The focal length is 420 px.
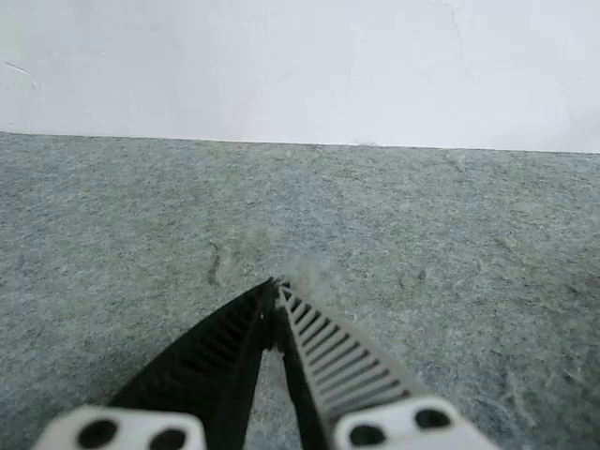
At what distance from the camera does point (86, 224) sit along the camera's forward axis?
337 millimetres

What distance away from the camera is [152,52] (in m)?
0.41

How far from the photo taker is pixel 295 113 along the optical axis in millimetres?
441

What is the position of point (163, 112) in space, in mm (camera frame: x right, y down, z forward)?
(-145, -121, 451)

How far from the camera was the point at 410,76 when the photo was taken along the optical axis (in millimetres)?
410

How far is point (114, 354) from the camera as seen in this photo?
9.52 inches

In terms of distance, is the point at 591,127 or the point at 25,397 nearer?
the point at 25,397

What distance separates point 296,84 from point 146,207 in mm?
190

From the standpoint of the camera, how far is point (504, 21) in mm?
375

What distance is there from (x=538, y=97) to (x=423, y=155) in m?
0.12

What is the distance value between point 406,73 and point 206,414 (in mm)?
395

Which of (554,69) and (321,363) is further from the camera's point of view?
(554,69)

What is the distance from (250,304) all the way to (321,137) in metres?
0.35

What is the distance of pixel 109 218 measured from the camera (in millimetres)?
343

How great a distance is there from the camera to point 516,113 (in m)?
0.42

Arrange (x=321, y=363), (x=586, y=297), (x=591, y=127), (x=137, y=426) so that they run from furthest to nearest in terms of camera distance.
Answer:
(x=591, y=127) → (x=586, y=297) → (x=321, y=363) → (x=137, y=426)

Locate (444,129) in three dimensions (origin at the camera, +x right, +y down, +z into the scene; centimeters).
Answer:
(15.0, -10.0, 44.0)
